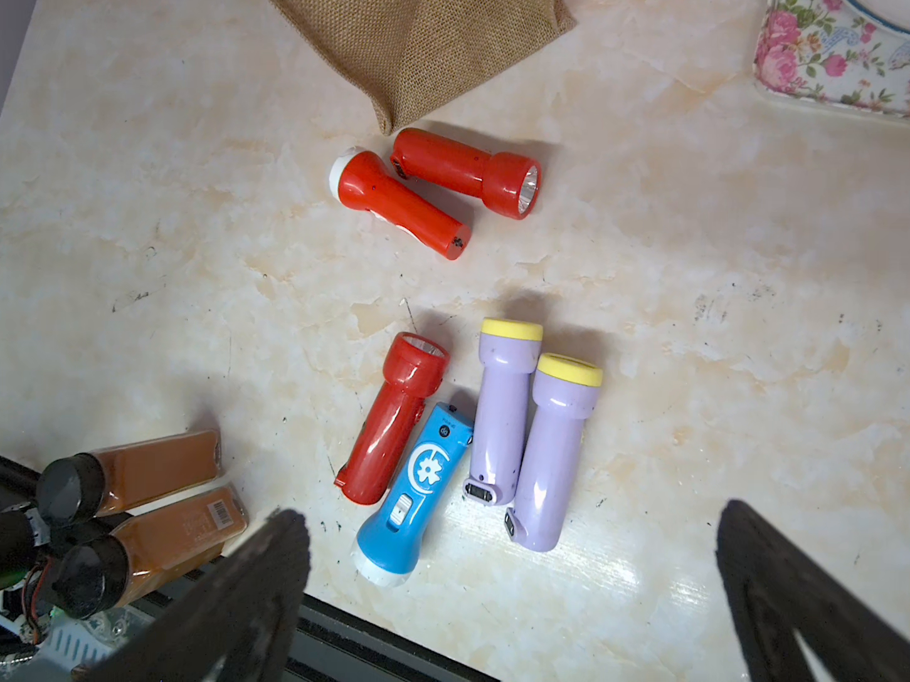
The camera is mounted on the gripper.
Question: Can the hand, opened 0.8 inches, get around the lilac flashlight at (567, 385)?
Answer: nope

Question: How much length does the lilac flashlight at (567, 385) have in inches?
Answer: ~4.8 inches

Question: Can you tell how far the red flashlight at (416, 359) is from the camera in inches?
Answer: ~12.1 inches

